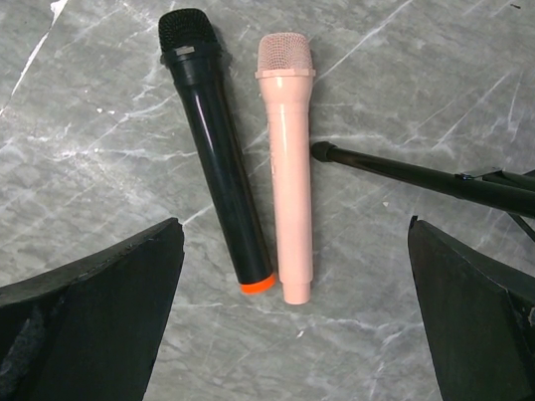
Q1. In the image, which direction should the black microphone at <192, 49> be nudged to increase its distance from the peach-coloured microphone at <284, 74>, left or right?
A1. left

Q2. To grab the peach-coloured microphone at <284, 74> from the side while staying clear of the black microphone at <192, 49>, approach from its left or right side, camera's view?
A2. right

